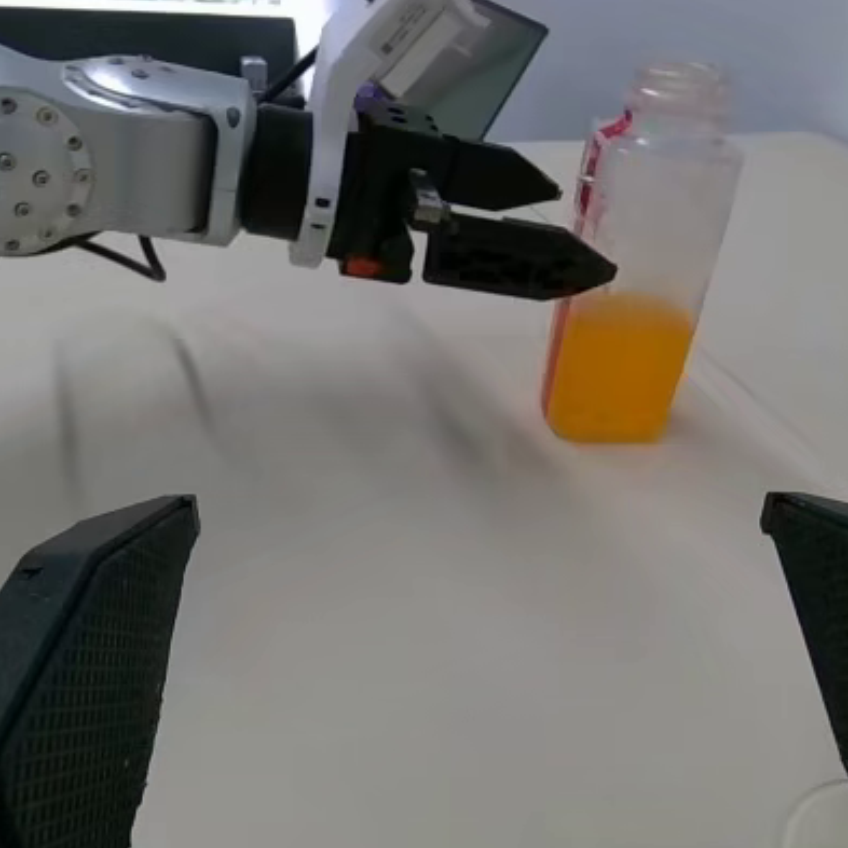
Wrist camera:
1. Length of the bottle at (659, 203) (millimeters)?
approximately 157 mm
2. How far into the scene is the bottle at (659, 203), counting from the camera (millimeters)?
approximately 312 mm
